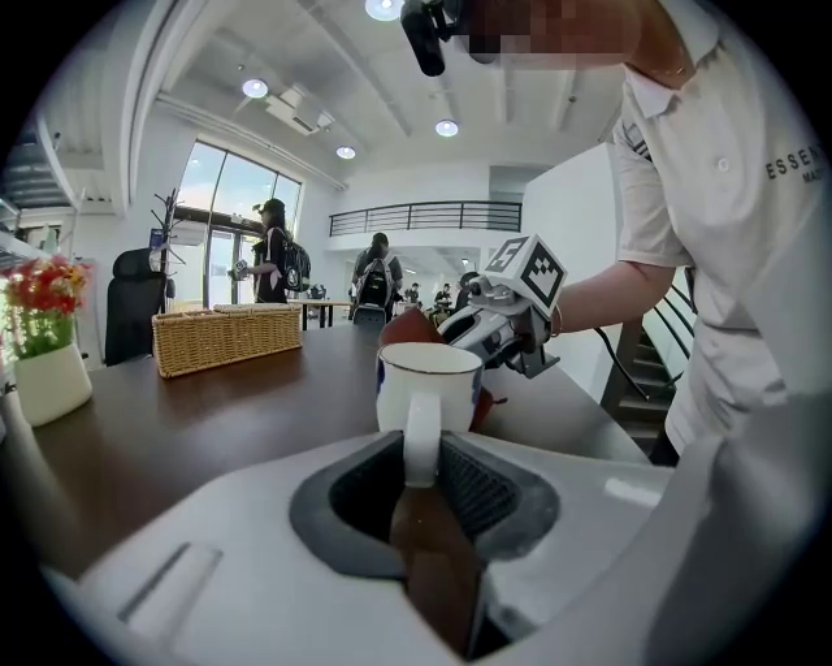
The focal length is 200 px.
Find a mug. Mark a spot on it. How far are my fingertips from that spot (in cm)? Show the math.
Where the fingertips would meet: at (429, 423), depth ≈ 11.0 cm
Mug: at (429, 386), depth ≈ 11.9 cm
Forward = object depth − fingertip depth = 11.9 − 11.0 = 0.9 cm
Right of the fingertips ≈ 0.0 cm
Down from the fingertips ≈ -2.0 cm
Straight-line distance = √(forward² + right² + down²) = √(0.9² + 0.0² + (-2.0)²) = 2.2 cm
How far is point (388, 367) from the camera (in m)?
0.125
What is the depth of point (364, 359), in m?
0.415
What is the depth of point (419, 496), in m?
0.117
